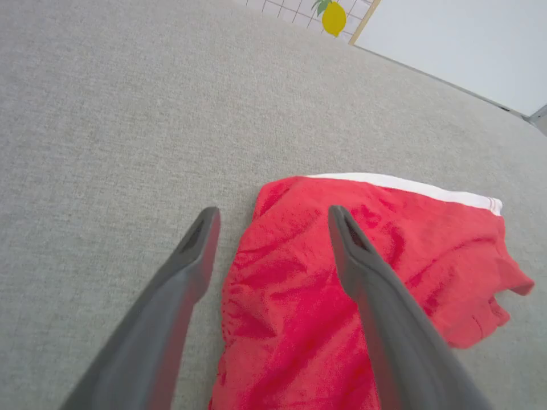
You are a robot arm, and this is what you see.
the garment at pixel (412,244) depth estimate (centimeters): 21
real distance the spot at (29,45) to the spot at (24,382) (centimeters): 23
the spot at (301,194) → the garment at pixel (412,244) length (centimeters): 9
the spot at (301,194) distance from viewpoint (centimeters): 19
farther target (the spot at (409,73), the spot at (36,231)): spot at (409,73)
